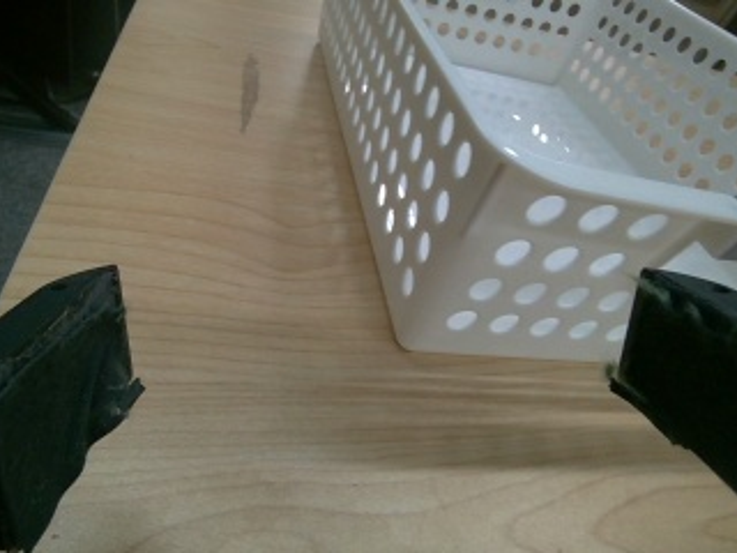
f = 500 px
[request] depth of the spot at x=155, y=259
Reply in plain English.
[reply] The depth of the spot at x=155, y=259 is 16.6 centimetres.
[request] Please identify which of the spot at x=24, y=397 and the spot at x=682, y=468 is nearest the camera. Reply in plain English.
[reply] Weighing the spot at x=24, y=397 against the spot at x=682, y=468 for camera distance, the nearer is the spot at x=24, y=397.
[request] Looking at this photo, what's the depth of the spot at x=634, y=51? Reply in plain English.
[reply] The camera depth at the spot at x=634, y=51 is 34.0 centimetres.
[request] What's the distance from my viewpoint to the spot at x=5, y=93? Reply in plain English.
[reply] The z-distance from the camera to the spot at x=5, y=93 is 125.4 centimetres.
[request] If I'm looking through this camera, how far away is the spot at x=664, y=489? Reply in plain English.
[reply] The photo places the spot at x=664, y=489 at a depth of 16.4 centimetres.
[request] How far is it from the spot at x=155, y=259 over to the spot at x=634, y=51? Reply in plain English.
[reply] The vector from the spot at x=155, y=259 to the spot at x=634, y=51 has a length of 33.2 centimetres.
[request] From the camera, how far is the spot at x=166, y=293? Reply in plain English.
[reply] The range from the camera to the spot at x=166, y=293 is 15.7 centimetres.
